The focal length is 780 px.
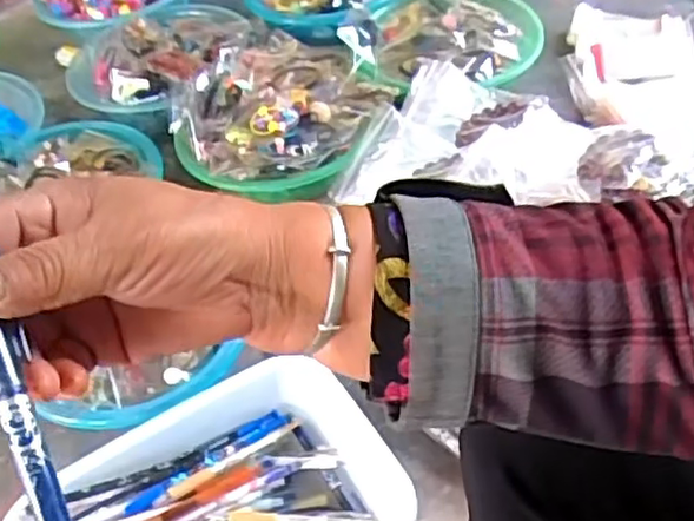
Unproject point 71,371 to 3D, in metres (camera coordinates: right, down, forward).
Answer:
(-0.099, 0.041, 0.289)

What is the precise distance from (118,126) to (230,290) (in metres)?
0.720

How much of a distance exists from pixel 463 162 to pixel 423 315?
0.495 meters

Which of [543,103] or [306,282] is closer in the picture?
[306,282]

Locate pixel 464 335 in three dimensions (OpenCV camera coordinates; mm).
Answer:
(49, 31, 319)

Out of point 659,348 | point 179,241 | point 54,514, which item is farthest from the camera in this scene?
point 659,348

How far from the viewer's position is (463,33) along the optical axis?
3.337 feet

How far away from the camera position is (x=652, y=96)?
0.994 meters

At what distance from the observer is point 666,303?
0.326 metres

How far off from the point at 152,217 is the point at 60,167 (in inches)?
24.98

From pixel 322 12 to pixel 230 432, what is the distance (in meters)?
0.629

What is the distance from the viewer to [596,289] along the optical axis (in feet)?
1.060

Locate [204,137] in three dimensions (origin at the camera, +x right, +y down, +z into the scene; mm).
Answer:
(-159, -137, 913)

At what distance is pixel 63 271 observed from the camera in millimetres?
271

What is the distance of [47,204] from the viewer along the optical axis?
0.295 m

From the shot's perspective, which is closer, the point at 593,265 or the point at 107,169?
the point at 593,265

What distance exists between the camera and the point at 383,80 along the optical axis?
0.939m

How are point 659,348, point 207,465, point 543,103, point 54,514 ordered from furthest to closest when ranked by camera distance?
1. point 543,103
2. point 207,465
3. point 659,348
4. point 54,514

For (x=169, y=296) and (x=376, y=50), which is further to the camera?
(x=376, y=50)

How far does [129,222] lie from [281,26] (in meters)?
0.825

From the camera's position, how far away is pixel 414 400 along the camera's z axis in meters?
0.330

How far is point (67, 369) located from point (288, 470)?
15.73 inches

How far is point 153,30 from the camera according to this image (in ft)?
3.649
